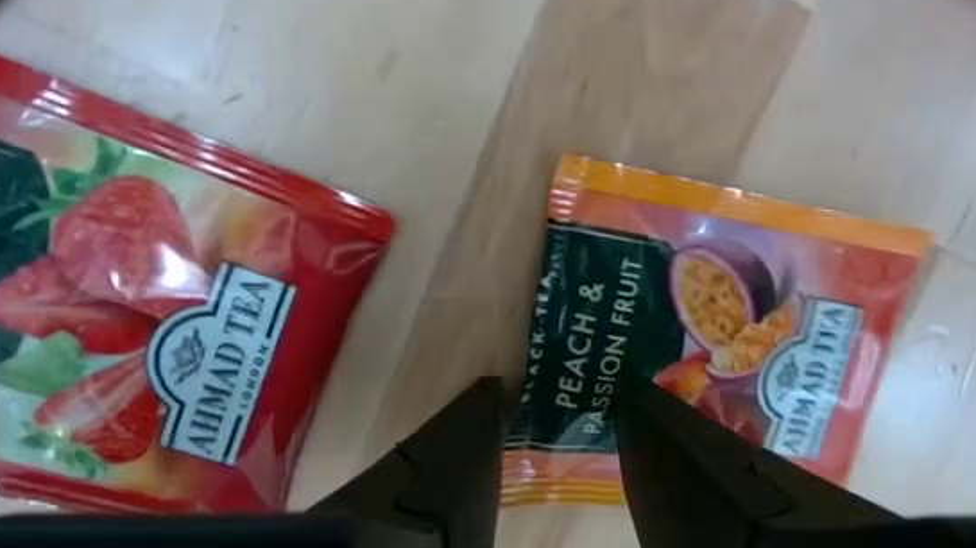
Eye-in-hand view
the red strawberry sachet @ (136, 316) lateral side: Left
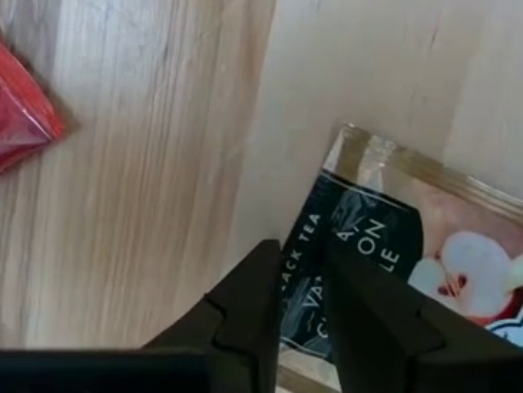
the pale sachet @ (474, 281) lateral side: Right
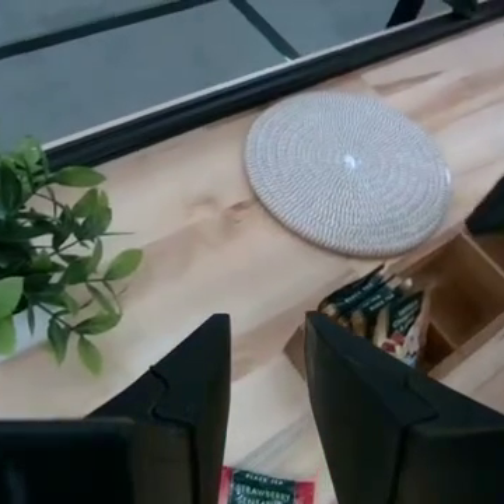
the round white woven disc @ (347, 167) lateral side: Right
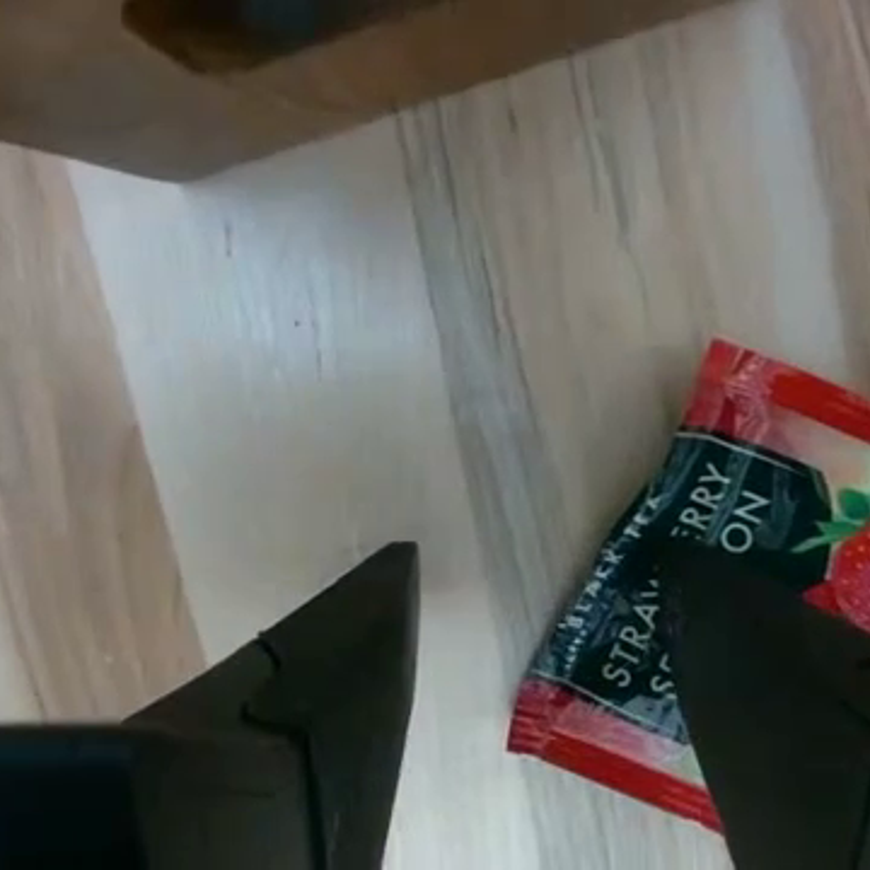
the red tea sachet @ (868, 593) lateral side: Right
